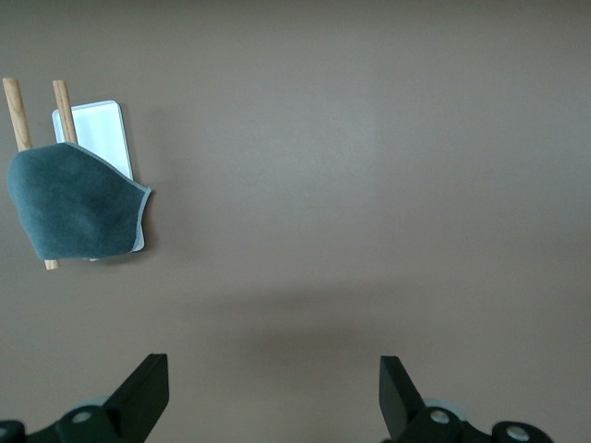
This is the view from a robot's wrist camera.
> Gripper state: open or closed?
It's open, with the fingers spread well apart.
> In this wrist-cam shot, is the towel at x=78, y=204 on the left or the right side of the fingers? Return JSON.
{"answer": "left"}
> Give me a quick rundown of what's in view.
A teal cloth is draped over two wooden sticks and a flat, light-colored rectangular object at the left. The rest of the plain grey-brown surface is empty. Two black gripper fingers come in from the bottom edge.
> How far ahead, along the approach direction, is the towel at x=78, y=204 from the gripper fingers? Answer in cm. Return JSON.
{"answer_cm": 29.9}
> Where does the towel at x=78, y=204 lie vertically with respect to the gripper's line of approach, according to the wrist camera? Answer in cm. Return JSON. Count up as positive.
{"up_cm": 6.3}
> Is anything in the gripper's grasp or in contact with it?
Nothing, it's empty.
